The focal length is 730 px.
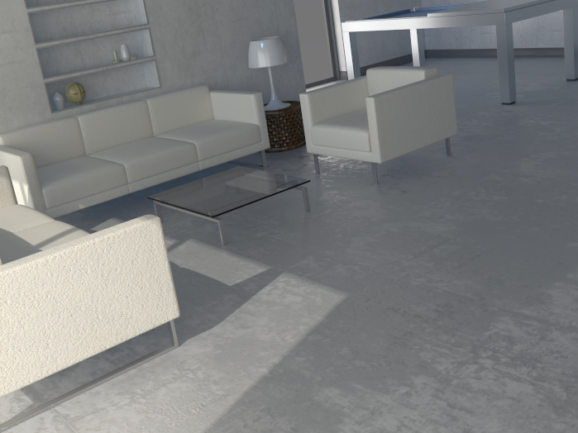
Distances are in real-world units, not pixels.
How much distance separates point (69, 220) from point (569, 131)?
12.1 feet

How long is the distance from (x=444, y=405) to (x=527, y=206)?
196 centimetres

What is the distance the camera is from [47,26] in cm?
548

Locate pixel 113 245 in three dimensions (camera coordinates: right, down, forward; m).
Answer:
(-0.66, 0.11, 2.78)

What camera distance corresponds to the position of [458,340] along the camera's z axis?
9.23ft

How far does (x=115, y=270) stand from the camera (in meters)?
2.80

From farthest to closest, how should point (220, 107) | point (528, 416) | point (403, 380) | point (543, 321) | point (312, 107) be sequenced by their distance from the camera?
1. point (220, 107)
2. point (312, 107)
3. point (543, 321)
4. point (403, 380)
5. point (528, 416)

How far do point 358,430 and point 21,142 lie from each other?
3.59 metres

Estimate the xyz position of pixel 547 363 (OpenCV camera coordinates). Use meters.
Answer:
(0.91, 0.51, 2.58)

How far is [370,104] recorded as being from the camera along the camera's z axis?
4.67 metres

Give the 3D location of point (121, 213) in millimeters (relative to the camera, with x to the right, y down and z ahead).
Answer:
(-1167, -21, 5106)

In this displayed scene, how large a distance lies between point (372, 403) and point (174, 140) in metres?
3.33

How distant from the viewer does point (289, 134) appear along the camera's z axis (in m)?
6.14

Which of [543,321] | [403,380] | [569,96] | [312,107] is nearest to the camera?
[403,380]

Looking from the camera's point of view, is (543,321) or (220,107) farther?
(220,107)

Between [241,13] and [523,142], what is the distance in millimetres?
2622

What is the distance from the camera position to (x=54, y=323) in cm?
268

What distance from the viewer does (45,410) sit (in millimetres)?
2774

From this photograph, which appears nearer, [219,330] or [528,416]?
[528,416]

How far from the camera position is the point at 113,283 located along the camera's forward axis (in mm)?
2805

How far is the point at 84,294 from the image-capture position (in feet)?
8.98

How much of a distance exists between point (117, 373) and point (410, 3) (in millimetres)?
8112

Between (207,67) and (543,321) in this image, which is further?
(207,67)
